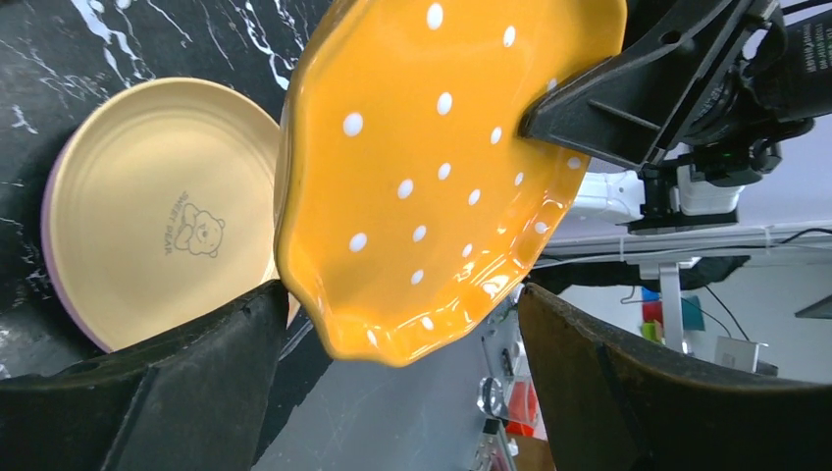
[request] Which way should the camera pan to push the bear further from the centre of the view, right or left?
[reply] right
[request] If the wrist camera were remounted upside down, on which side of the gripper would the bear show up in its photos, right or left?
[reply] right
